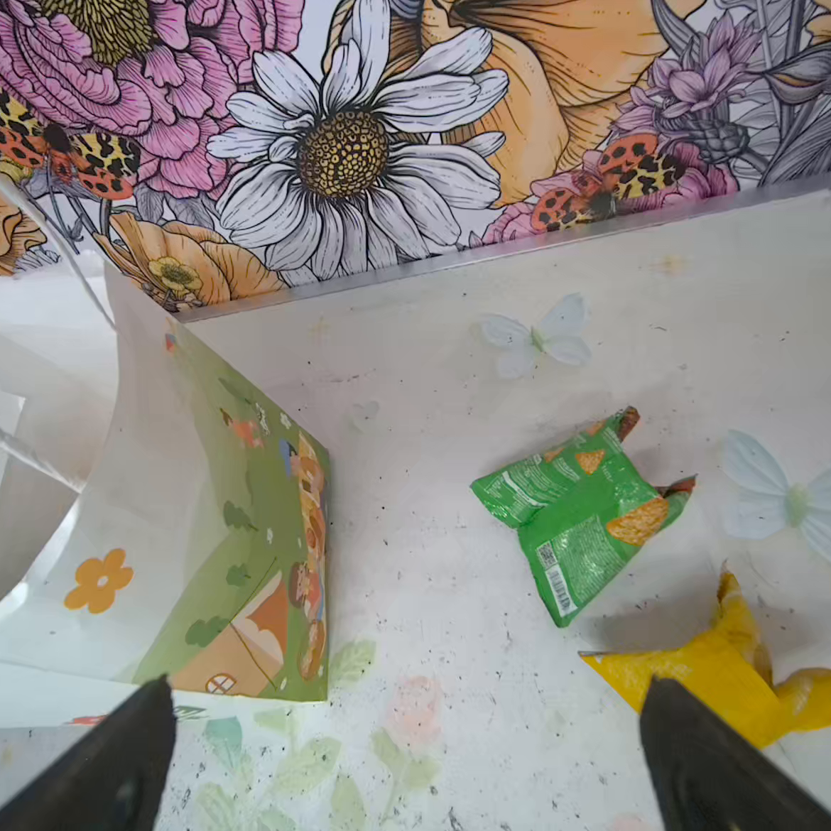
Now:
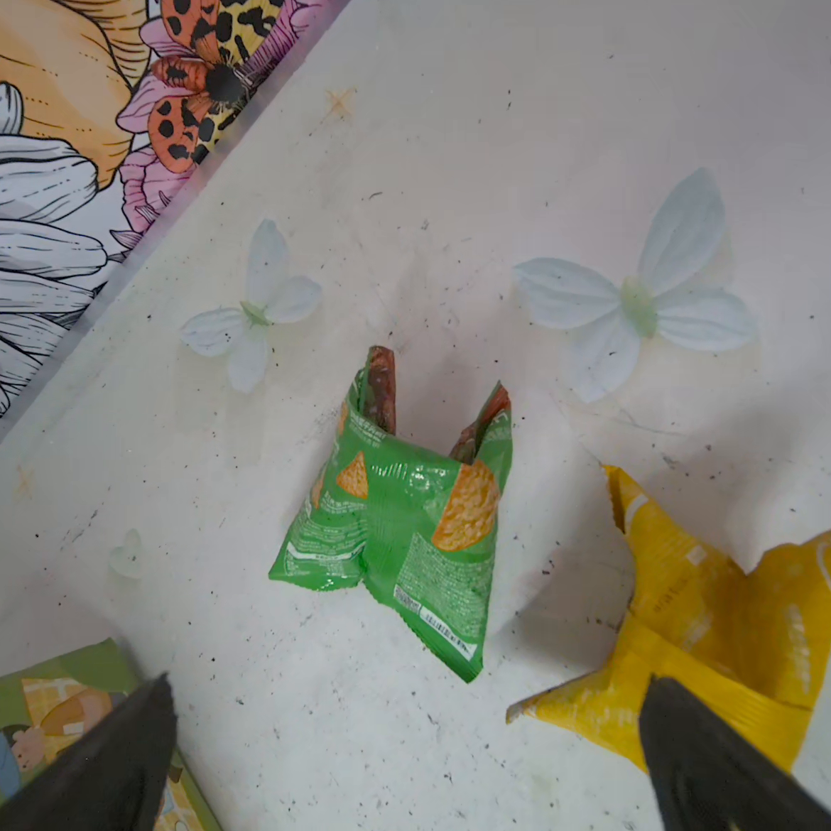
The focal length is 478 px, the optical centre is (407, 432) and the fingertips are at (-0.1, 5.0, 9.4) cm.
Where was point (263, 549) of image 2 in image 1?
[457, 470]
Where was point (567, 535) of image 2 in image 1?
[666, 596]
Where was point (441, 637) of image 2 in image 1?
[551, 592]
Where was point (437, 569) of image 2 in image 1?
[592, 543]
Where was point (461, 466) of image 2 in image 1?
[657, 495]
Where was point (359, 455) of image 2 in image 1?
[601, 451]
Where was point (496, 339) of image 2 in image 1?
[689, 460]
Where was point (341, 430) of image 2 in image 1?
[590, 433]
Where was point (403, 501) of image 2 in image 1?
[609, 490]
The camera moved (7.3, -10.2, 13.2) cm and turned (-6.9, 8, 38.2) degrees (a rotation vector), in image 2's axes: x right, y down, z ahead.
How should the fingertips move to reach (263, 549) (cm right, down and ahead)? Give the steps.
Same point in image 1: (457, 470)
Lens distortion: small
Without the rotation = (457, 470) rotated by (6.9, -8, -38.2) degrees = (389, 399)
Parallax in y = 399 - 549 = -150 px
Pixels from centre = 399 - 432 = -33 px
Depth = (focal length * move down - pixels from centre * move ahead) / parallax = (478 * (-10.2) - (-33) * 13.2) / (-150) = (-4875.6 - (-435.6)) / (-150) = -4440 / (-150) = 29.6 cm
Right of the camera: about -8.9 cm
Down from the camera: about 6.7 cm
Offset = (right, down, depth) - fingertips = (-8.9, 6.7, 29.6) - (-0.1, 5.0, 9.4) = (-8.8, 1.7, 20.2) cm
Is that point where the fingertips would close? no
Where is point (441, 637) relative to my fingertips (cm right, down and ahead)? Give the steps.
Same point in image 1: (551, 592)
Lens distortion: small
Without the rotation = (551, 592) rotated by (6.9, -8, -38.2) degrees = (528, 435)
Parallax in y = 435 - 637 = -202 px
Pixels from centre = 435 - 432 = 3 px
Depth = (focal length * move down - pixels from centre * move ahead) / parallax = (478 * (-10.2) - 3 * 13.2) / (-202) = (-4875.6 - 39.6) / (-202) = -4915.2 / (-202) = 24.3 cm
Right of the camera: about 1.7 cm
Down from the camera: about 9.7 cm
Offset = (right, down, depth) - fingertips = (1.7, 9.7, 24.3) - (-0.1, 5.0, 9.4) = (1.8, 4.7, 14.9) cm
Is that point where the fingertips would close? no
